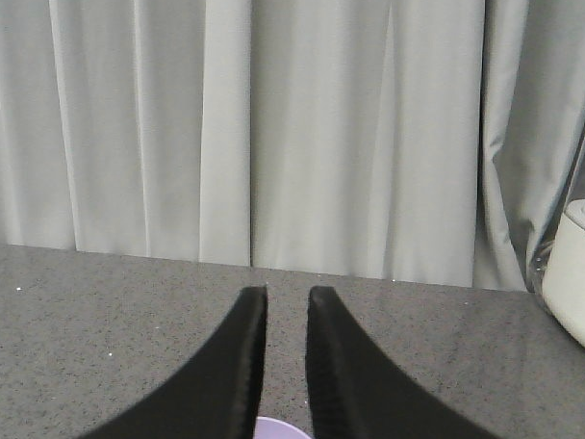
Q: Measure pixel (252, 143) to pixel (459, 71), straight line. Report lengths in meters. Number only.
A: 0.333
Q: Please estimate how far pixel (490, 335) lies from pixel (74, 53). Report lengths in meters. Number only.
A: 0.750
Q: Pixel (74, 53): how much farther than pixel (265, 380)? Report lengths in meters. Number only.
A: 0.155
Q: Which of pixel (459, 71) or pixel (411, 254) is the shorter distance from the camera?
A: pixel (459, 71)
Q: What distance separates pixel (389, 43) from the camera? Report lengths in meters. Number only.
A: 0.709
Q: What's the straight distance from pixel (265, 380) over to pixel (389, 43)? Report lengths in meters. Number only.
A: 0.503
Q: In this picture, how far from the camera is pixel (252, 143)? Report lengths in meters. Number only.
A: 0.784
